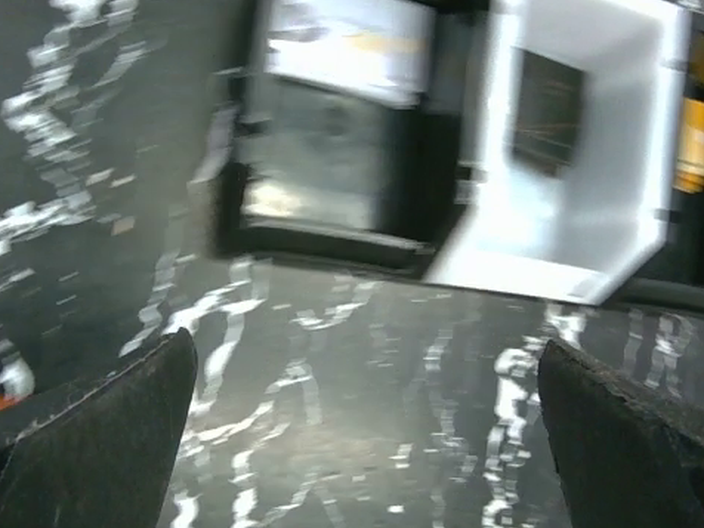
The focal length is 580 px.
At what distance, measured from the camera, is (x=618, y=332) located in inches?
16.47

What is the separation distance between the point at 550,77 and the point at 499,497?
0.288 m

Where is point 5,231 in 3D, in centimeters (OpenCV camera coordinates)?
(-17.9, -1.7, 30.4)

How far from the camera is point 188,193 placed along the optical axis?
331 millimetres

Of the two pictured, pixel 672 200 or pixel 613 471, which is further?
pixel 672 200

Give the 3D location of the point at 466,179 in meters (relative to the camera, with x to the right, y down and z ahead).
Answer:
(0.059, -0.043, 0.299)

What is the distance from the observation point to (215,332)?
334 mm

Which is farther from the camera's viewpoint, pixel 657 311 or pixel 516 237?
pixel 657 311

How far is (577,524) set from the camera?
11.9cm

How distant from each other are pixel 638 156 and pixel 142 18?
11.66 inches

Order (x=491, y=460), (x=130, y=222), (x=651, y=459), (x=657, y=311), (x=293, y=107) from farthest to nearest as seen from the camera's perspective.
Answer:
(x=657, y=311) → (x=491, y=460) → (x=293, y=107) → (x=130, y=222) → (x=651, y=459)

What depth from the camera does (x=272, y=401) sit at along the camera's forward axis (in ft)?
1.128

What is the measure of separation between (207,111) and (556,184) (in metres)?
0.238

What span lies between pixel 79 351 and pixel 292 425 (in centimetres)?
12.6

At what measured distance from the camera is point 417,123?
36.9 centimetres

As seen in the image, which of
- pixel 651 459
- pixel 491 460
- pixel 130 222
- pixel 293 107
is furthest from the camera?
pixel 491 460

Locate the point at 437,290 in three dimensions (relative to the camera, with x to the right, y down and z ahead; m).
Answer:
(0.055, 0.017, 0.376)

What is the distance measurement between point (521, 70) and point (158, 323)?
280mm

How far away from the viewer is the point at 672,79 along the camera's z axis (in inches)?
13.16

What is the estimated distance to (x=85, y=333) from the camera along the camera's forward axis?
0.315 metres

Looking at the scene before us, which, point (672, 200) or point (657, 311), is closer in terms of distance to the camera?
point (672, 200)

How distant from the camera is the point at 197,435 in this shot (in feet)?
1.086

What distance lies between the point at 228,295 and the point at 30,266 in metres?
0.103
